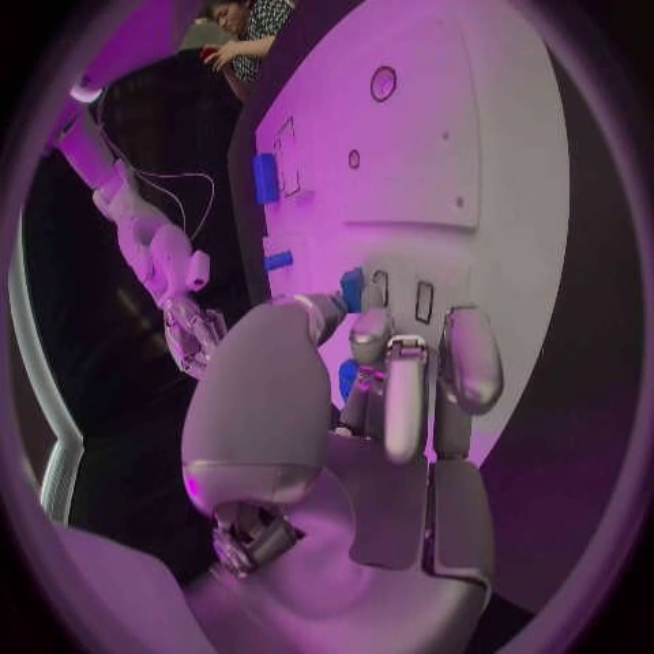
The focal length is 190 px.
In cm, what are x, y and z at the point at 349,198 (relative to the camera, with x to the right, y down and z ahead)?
(1.6, -8.3, 13.4)

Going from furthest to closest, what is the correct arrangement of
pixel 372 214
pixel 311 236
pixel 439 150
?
1. pixel 311 236
2. pixel 372 214
3. pixel 439 150

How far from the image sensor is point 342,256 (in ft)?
0.547

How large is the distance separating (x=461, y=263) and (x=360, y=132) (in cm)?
10.0

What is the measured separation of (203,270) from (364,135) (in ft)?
0.994

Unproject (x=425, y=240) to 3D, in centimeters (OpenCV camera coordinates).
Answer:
(6.1, -4.4, 10.2)

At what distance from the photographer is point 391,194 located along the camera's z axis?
0.104 meters

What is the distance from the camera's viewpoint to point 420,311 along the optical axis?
11.6cm

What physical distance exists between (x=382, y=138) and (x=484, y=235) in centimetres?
8.0

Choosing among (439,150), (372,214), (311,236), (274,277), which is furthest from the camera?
(274,277)

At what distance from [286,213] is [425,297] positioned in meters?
0.205

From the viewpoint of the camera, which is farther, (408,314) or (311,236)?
(311,236)

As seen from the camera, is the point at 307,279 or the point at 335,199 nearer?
the point at 335,199

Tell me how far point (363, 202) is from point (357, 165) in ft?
0.077

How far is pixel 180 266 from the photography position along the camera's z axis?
9.93 inches

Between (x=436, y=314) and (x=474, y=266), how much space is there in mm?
34

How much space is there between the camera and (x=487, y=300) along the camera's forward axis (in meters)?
0.081

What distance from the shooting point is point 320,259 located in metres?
0.196

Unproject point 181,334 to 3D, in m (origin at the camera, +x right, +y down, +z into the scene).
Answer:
(-0.258, 0.009, 0.263)

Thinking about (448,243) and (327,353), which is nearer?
(448,243)

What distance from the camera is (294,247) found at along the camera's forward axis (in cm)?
22.8

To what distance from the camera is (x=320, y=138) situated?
5.29 inches

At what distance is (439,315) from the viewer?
0.105m
